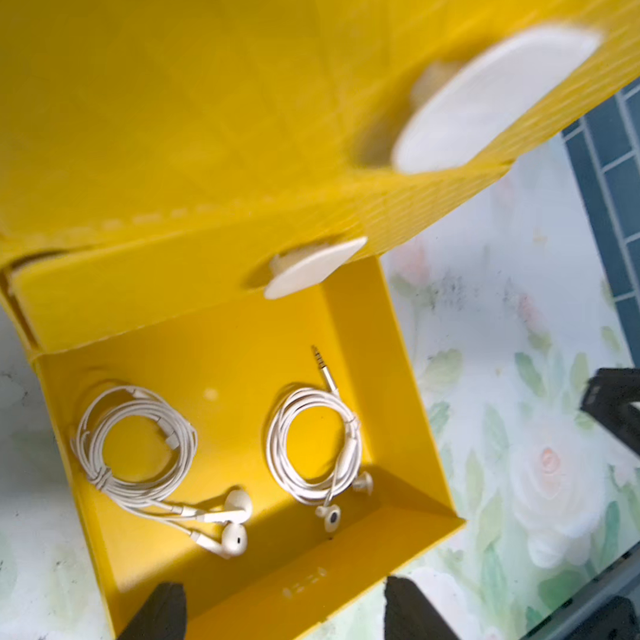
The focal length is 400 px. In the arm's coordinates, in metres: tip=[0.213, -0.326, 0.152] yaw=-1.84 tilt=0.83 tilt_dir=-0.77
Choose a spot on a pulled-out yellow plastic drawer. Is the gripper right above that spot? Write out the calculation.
Pulled-out yellow plastic drawer: pixel (404, 410)
Going straight down, the gripper lands at: (165, 517)
Gap right in the picture ≈ 0.128 m
Gap up in the picture ≈ 0.055 m
Picture right, in the arm's axes = (cos(yaw), sin(yaw)) = (cos(-1.84), sin(-1.84)) = (-0.266, -0.964)
Picture up, in the arm's axes = (-sin(yaw), cos(yaw)) = (0.964, -0.266)
Move = gap right × picture right + gap up × picture up = 0.128 × (-0.266, -0.964) + 0.055 × (0.964, -0.266) = (0.019, -0.138) m
New position = tip + move = (0.213, -0.326) + (0.019, -0.138) = (0.232, -0.464) m
Distance to move = √(0.019² + (-0.138)²) = 0.139 m
Lined up (within 0.02 m)? 0.139 ≥ 0.02, so no
